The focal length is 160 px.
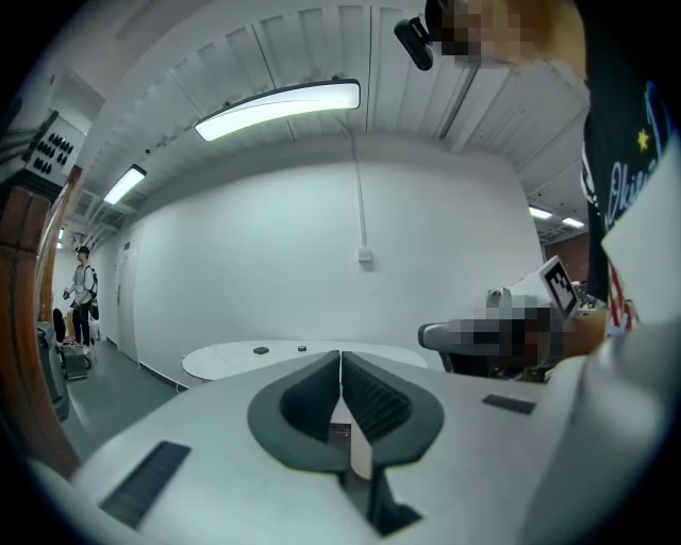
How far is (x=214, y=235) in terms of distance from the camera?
124.0 centimetres

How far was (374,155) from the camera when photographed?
4.074ft

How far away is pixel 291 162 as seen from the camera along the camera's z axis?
1.285 m

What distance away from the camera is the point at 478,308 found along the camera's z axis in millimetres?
1024

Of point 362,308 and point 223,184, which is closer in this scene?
point 362,308

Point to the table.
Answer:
(288, 357)

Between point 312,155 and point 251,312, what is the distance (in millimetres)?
1448

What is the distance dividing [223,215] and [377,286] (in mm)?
1488

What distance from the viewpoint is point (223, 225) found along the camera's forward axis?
124.6cm

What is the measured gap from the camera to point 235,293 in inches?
45.30

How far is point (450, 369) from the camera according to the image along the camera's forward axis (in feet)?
0.469

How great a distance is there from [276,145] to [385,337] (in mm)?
2028

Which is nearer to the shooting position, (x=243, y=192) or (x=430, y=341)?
(x=430, y=341)

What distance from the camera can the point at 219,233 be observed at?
1.238 meters

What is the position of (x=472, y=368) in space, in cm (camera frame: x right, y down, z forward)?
(14.2, 10.5, 12.8)

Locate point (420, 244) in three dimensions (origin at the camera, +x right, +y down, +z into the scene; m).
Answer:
(0.593, -0.199, 1.115)

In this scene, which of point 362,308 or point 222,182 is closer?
point 362,308

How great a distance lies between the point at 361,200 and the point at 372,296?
28.91 inches
